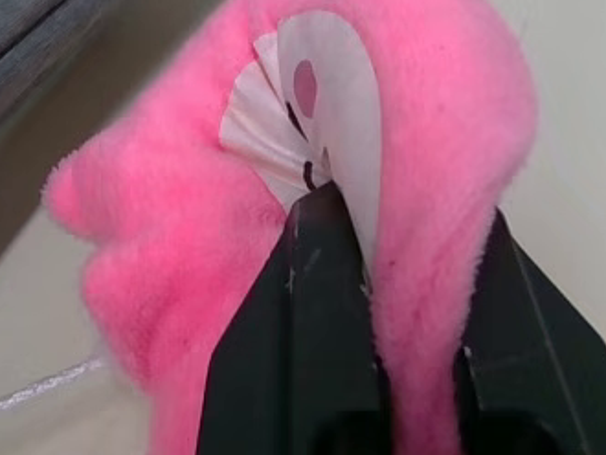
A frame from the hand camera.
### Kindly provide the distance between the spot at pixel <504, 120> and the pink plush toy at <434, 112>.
It comes to 0.7 cm.

